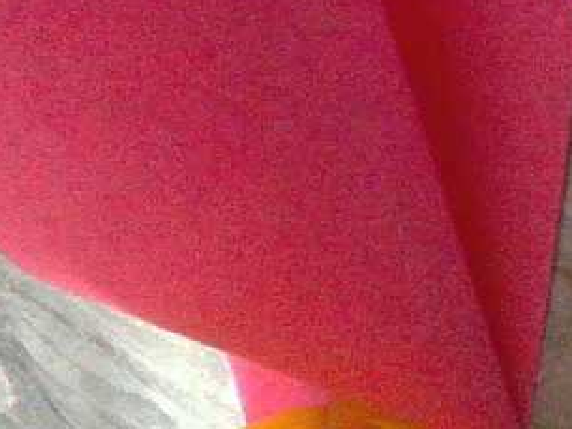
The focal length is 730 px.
- pixel (381, 100) observed depth: 6 centimetres.
- measured depth of the paper at pixel (192, 30): 6 centimetres.
- measured depth of pixel (190, 353): 13 centimetres.
- foreground pick, pixel (246, 98) vs pixel (12, 338): Pixel (246, 98).
- measured depth of pixel (357, 375): 7 centimetres.
- depth to pixel (411, 180): 6 centimetres.
